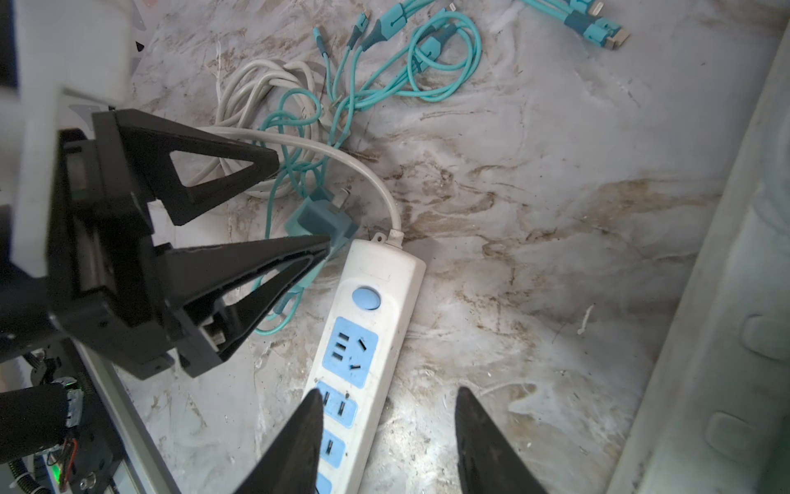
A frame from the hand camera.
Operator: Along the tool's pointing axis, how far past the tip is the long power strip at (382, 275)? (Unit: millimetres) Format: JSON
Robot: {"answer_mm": 93}
